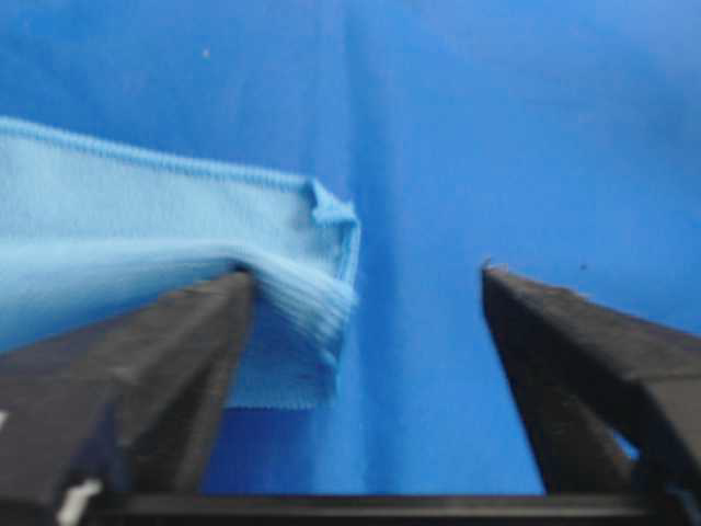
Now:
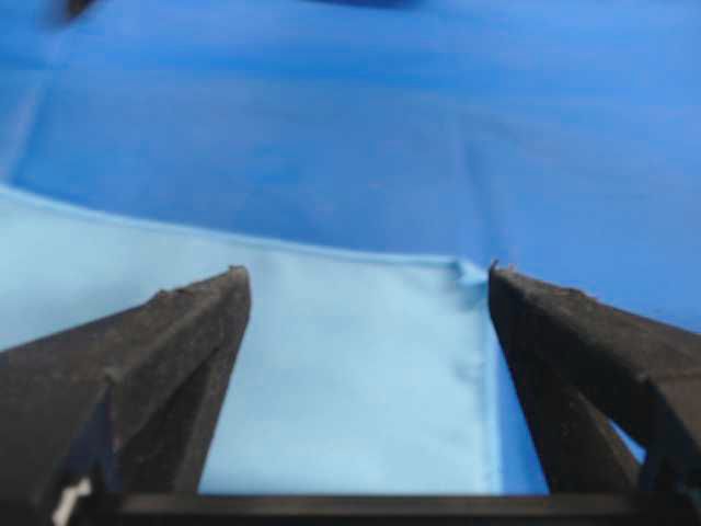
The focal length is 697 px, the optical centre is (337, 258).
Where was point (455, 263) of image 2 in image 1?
[308, 187]
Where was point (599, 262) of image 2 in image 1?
[508, 193]
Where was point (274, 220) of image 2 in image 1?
[42, 98]
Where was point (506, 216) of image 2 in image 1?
[389, 119]
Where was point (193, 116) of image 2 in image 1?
out of view
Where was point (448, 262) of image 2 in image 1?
[300, 184]
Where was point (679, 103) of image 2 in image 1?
out of view
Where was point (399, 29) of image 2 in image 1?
out of view
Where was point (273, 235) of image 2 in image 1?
[36, 120]
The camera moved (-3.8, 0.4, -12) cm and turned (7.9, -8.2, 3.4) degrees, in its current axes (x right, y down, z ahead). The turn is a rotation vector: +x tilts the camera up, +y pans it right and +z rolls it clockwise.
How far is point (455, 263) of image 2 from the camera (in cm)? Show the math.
In image 1: (308, 187)
Lens distortion: small
Corrected for the turn = (308, 187) rotated by (-7.9, 8.2, -3.4) degrees = (407, 282)
Shift in x = 407 - 455 = -48 px
Pixels from centre = 407 - 337 = 70 px
Depth = (focal length * move right - pixels from centre * move ahead) / shift = (697 * (-3.8) - 70 * (-12)) / (-48) = (-2648.6 - (-840)) / (-48) = -1808.6 / (-48) = 37.7 cm
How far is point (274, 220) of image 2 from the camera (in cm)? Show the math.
In image 1: (42, 98)
Lens distortion: small
Corrected for the turn = (42, 98) rotated by (-7.9, 8.2, -3.4) degrees = (153, 216)
Shift in x = 153 - 274 = -121 px
Pixels from centre = 153 - 337 = -184 px
Depth = (focal length * move right - pixels from centre * move ahead) / shift = (697 * (-3.8) - (-184) * (-12)) / (-121) = (-2648.6 - 2208) / (-121) = -4856.6 / (-121) = 40.1 cm
